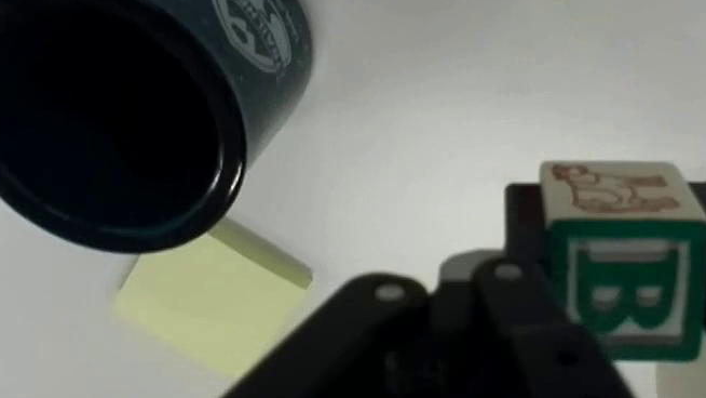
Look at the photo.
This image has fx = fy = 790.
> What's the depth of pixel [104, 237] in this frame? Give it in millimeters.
300 mm
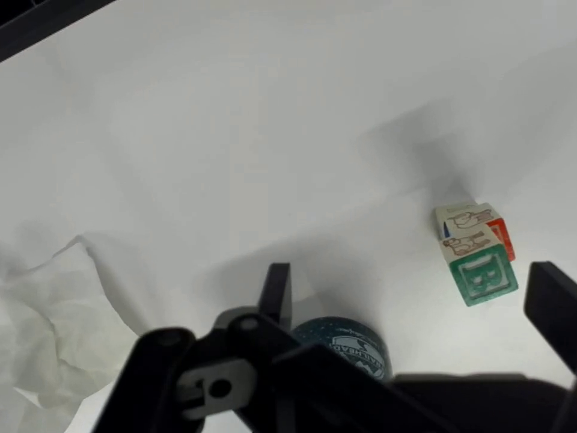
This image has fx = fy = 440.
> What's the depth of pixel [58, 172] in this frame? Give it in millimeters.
337 mm
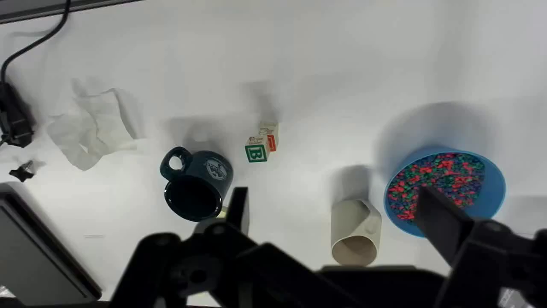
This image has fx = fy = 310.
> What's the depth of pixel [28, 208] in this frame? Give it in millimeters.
772 mm
